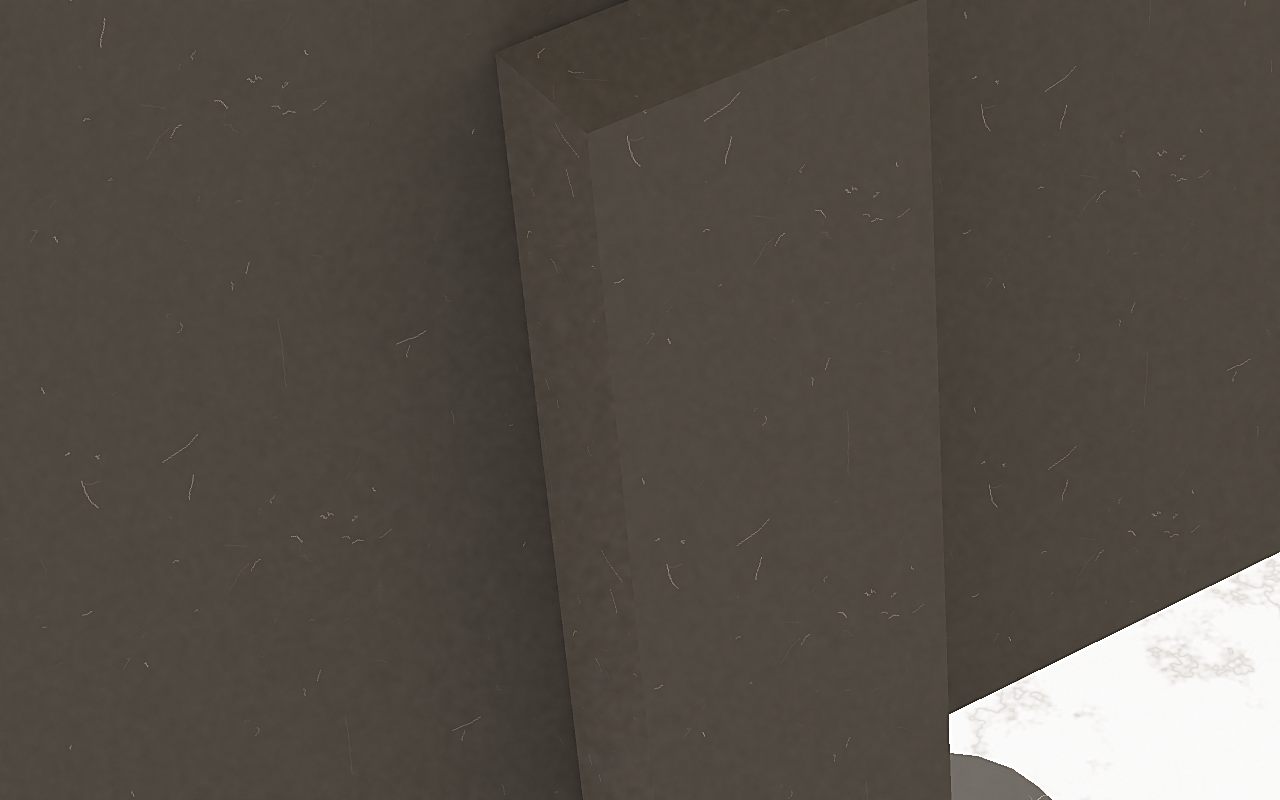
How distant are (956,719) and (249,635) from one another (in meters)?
0.291

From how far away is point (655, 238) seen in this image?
1.668 feet

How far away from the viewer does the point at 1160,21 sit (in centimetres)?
57.9

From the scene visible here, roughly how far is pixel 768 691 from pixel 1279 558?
0.294 metres

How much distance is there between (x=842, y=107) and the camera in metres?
0.514

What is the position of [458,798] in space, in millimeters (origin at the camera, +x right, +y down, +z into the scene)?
(-29, 63, 585)

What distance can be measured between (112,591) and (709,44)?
4.53 inches

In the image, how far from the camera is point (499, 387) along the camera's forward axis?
0.544m

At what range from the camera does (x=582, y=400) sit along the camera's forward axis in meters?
0.531

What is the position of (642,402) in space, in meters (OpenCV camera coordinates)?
(0.000, 0.000, 0.523)

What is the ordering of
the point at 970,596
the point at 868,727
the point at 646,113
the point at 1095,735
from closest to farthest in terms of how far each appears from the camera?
the point at 646,113 < the point at 868,727 < the point at 970,596 < the point at 1095,735

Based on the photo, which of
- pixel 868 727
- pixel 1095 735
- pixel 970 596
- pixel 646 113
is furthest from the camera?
pixel 1095 735

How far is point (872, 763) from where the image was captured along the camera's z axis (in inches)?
23.33

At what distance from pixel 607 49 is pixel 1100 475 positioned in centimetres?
15.9

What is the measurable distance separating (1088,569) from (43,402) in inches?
8.40

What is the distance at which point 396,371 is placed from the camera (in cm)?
53.2

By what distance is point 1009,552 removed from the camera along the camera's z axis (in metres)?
0.626

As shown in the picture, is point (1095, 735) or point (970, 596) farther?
point (1095, 735)

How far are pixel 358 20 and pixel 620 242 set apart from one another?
0.154 feet

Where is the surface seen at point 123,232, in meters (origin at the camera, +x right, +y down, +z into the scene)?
(-0.069, -0.022, 0.493)

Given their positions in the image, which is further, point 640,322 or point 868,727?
point 868,727

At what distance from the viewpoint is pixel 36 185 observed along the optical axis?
1.581ft

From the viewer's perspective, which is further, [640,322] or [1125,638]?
[1125,638]
